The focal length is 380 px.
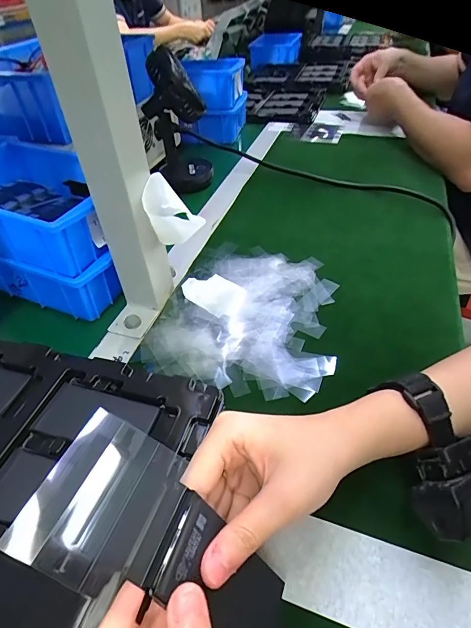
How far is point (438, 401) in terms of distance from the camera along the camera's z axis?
10.04 inches

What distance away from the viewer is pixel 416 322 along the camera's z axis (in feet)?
1.268

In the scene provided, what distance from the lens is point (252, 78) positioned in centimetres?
147.5

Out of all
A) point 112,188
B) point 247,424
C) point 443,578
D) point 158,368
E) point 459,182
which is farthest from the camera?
point 459,182

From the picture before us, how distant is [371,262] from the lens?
47.8 cm

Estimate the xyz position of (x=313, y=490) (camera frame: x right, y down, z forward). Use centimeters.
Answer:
(4.1, 9.2, 20.0)

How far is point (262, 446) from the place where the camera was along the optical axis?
20.9cm

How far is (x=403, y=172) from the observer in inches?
29.27

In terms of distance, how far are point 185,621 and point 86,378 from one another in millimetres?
211

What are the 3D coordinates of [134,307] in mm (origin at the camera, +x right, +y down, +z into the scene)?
(-112, -7, 424)

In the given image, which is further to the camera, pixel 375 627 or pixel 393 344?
pixel 393 344

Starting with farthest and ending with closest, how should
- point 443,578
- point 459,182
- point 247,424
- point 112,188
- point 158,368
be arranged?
point 459,182 → point 158,368 → point 112,188 → point 443,578 → point 247,424

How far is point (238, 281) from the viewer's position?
450 millimetres

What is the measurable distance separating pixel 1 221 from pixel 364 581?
0.411 meters

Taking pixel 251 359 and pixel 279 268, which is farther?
pixel 279 268

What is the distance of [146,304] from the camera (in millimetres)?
419

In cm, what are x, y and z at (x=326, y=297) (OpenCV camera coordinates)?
(10.2, -1.8, 42.9)

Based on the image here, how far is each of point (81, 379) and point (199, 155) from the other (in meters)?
0.568

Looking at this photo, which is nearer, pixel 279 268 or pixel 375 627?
pixel 375 627

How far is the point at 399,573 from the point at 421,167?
728mm

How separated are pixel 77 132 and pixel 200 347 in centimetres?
21.2

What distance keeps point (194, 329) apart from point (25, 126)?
402mm

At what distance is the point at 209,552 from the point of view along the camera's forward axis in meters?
0.182
